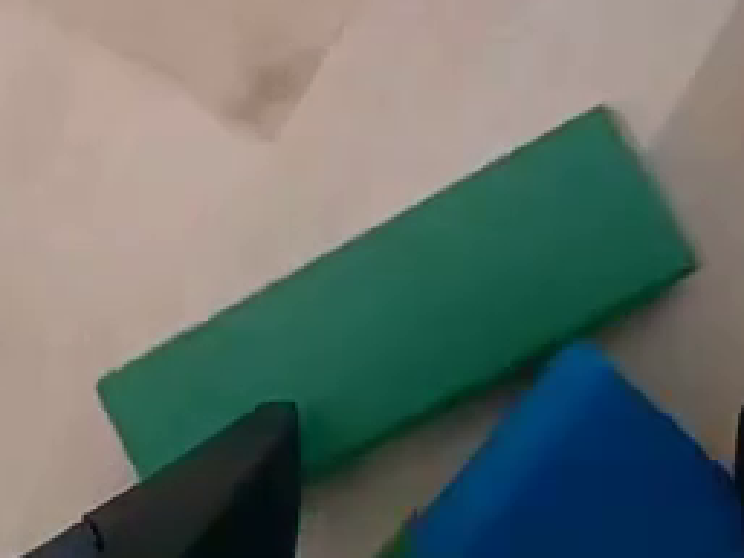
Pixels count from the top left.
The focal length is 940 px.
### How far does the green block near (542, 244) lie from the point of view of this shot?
11.7 cm

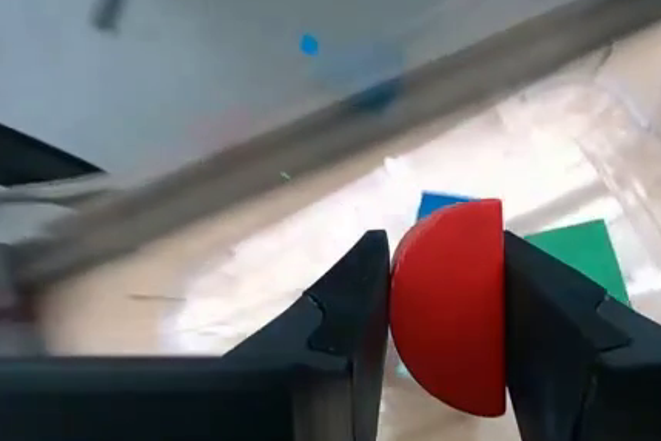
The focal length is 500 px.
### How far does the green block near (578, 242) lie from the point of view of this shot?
18.4 cm

